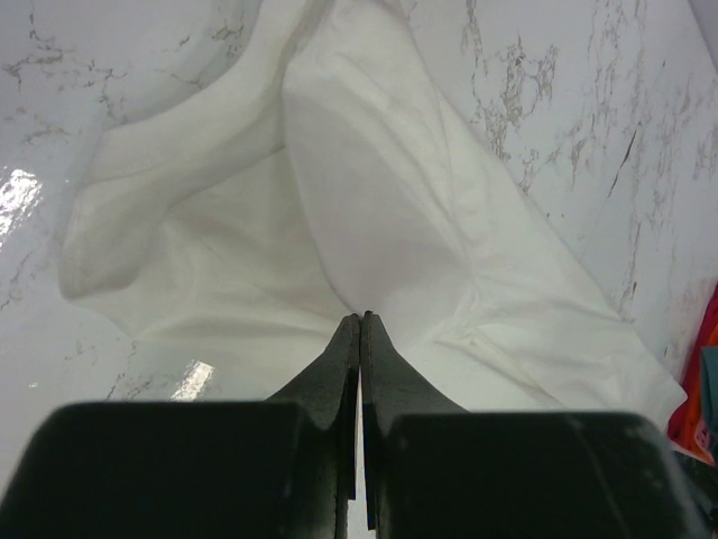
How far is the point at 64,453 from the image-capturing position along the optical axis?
3.2cm

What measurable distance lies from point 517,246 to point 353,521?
1.050ft

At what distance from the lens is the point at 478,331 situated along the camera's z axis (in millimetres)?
358

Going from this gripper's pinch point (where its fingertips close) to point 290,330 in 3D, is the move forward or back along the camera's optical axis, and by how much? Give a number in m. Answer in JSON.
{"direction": "forward", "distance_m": 0.116}

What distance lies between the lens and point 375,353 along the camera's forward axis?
105mm

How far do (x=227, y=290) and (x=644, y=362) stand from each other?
512 mm

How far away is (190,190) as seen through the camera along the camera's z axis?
0.23m

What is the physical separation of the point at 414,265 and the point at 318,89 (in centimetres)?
12.2

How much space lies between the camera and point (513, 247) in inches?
14.22

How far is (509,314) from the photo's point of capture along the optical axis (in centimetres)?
37.3

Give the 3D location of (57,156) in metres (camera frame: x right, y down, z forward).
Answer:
(-0.144, -0.053, 0.203)

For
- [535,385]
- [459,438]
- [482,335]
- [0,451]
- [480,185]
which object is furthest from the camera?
[535,385]

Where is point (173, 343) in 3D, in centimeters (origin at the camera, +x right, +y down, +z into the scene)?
(-10.4, 3.9, 23.6)

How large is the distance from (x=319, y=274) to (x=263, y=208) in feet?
0.17

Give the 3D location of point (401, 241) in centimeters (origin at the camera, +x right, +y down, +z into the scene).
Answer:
(2.3, -1.8, 27.9)

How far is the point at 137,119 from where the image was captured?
0.719 ft

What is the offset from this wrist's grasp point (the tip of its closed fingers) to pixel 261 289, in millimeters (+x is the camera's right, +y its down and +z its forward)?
(-58, -8, 103)

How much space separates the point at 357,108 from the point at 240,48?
7.2cm

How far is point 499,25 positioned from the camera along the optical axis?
34.7cm

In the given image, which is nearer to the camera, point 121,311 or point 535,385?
point 121,311

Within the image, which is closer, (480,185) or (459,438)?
(459,438)

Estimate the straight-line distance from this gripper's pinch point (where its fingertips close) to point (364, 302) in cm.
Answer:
12.9

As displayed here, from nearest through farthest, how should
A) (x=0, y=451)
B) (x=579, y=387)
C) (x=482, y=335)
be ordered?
(x=0, y=451) → (x=482, y=335) → (x=579, y=387)

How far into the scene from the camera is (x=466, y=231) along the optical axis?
324 mm

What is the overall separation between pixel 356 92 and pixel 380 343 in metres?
0.18

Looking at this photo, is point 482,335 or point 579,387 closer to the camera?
point 482,335

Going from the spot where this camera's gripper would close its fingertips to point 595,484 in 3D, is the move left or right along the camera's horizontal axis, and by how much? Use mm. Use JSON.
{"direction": "right", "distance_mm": 18}
